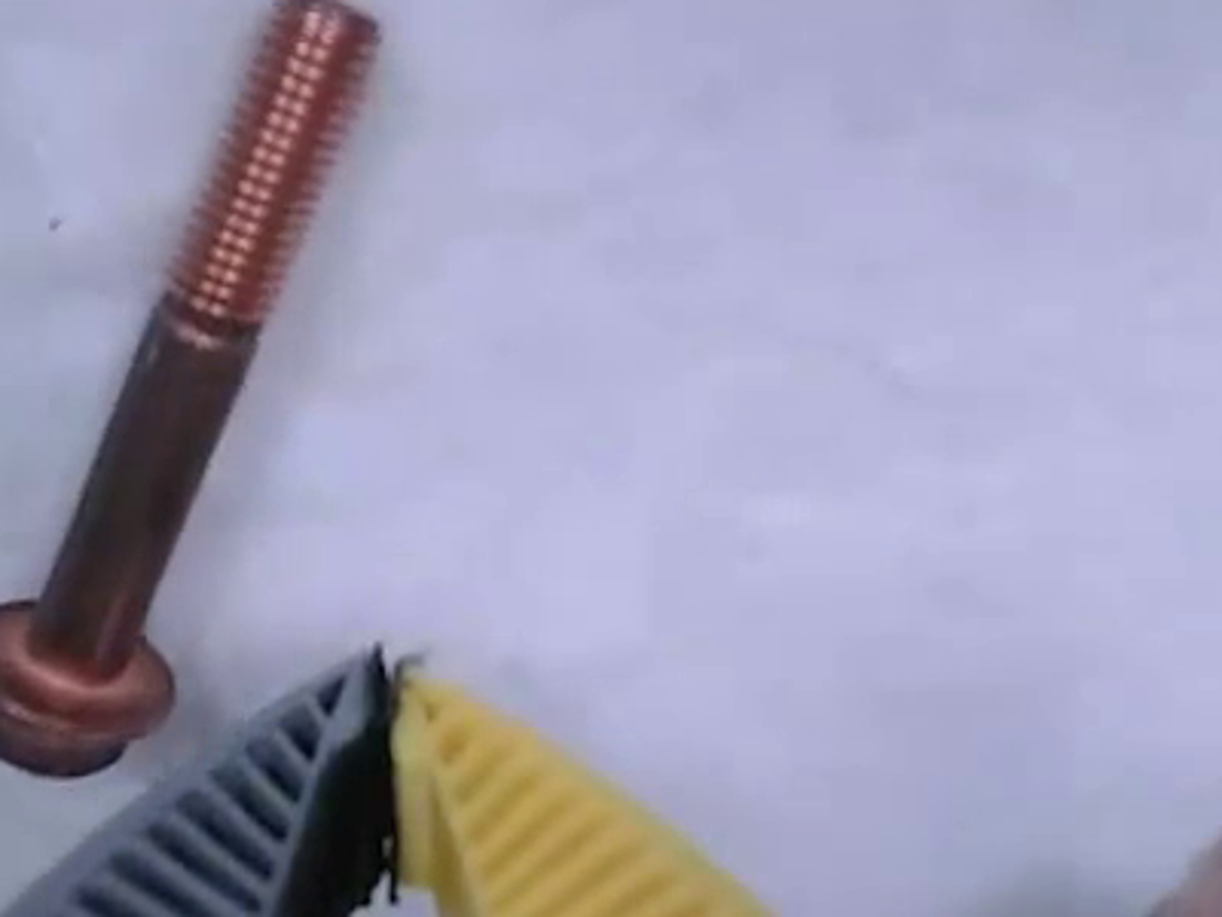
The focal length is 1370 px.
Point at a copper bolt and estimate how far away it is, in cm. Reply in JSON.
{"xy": [65, 673], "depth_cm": 13.5}
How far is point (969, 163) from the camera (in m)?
0.124
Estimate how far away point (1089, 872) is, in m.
0.155
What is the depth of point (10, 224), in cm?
12.8
